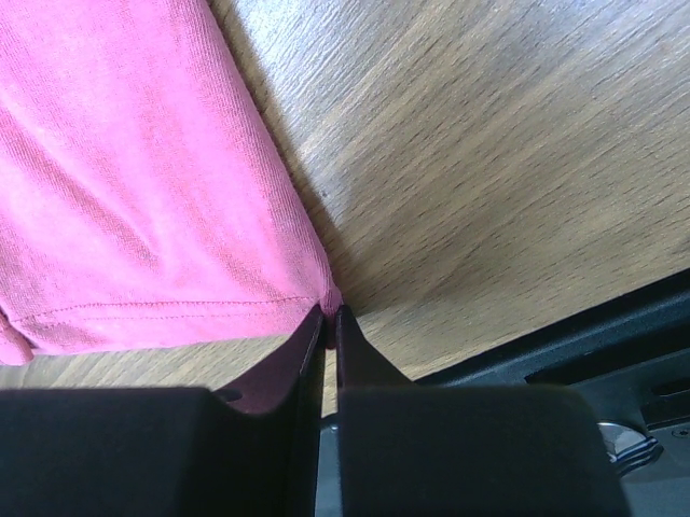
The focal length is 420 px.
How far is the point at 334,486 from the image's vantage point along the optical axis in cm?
24.3

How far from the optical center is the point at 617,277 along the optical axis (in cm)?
12.0

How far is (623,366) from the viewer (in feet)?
0.44

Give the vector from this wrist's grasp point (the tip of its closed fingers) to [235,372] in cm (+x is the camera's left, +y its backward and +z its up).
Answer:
(4.5, -4.2, -3.1)

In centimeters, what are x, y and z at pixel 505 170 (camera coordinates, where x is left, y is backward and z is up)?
(-4.0, -10.7, 2.3)

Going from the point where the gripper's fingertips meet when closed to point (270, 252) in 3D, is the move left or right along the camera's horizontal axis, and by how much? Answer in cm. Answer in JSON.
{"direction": "left", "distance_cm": 1.9}

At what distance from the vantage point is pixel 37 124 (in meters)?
0.12

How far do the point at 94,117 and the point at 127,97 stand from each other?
14 millimetres

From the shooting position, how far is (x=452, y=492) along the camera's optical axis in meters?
0.03

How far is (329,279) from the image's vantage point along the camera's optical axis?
5.44 inches

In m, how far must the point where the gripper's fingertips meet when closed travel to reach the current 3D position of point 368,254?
0.03

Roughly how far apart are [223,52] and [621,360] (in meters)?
0.15

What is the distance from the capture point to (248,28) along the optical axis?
0.321 feet

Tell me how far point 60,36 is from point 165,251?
0.221 ft

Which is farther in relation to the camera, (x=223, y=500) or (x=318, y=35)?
(x=318, y=35)

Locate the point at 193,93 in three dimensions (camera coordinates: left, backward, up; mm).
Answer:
(40, -108, 43)

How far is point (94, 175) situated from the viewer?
5.18 inches

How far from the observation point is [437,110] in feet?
0.33

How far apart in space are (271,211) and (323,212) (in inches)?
0.61

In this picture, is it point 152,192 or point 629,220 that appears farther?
point 152,192

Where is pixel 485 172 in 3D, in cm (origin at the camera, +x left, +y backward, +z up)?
(-3.5, -10.9, 2.3)

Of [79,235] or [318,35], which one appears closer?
[318,35]

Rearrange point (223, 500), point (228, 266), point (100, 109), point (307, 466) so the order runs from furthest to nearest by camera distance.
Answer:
point (228, 266) → point (100, 109) → point (307, 466) → point (223, 500)

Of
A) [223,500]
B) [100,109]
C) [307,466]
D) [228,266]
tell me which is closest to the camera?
[223,500]

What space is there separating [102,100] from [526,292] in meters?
0.14

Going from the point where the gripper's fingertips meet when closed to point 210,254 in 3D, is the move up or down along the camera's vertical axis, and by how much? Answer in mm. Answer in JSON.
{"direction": "up", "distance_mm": 22}

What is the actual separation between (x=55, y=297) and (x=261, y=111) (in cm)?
13.1
